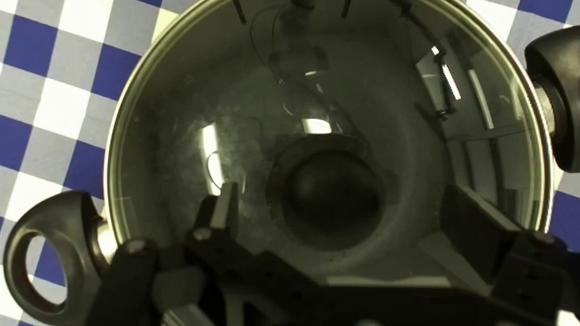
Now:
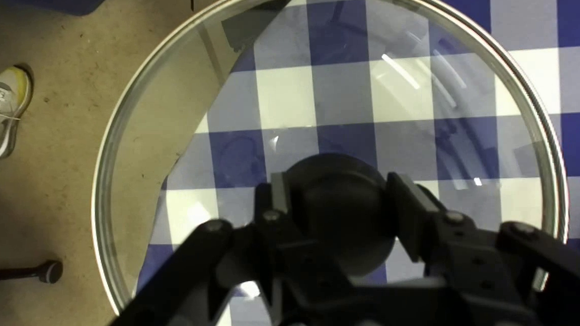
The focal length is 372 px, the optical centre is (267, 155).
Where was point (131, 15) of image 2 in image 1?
out of view
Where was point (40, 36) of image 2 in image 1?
out of view
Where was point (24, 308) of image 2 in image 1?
out of view
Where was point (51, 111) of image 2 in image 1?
out of view
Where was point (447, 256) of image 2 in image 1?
on the gripper
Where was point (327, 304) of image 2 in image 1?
on the gripper
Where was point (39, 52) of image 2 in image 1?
out of view
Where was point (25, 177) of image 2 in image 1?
out of view
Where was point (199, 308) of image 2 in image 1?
on the gripper
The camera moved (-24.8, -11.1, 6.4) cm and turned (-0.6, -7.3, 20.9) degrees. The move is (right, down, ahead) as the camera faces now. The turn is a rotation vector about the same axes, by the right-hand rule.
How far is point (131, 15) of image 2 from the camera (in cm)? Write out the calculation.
Same point in image 1: out of view, so can't triangulate
Depth ≈ 109.1 cm
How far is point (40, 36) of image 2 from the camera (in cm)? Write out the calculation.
Same point in image 1: out of view, so can't triangulate
Depth ≈ 114.5 cm
